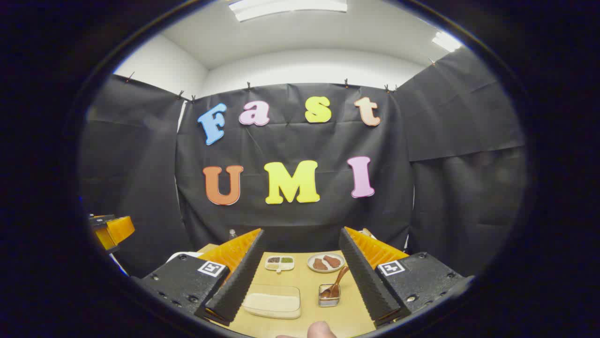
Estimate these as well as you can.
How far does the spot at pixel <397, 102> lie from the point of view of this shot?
Maybe 1.12 metres.

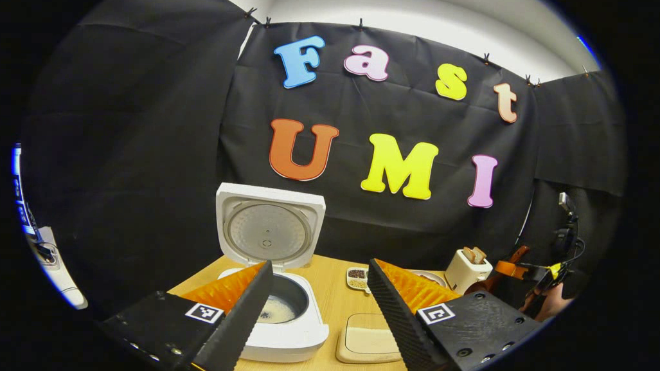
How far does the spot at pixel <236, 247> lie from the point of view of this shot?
Maybe 0.48 metres.

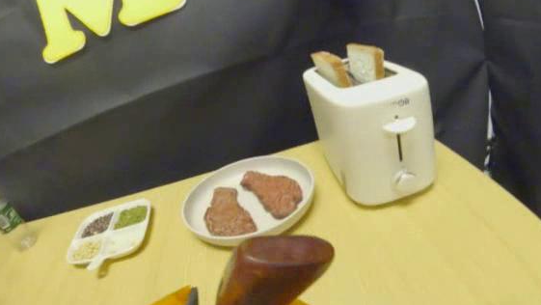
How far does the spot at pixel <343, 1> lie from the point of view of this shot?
Maybe 0.61 metres.

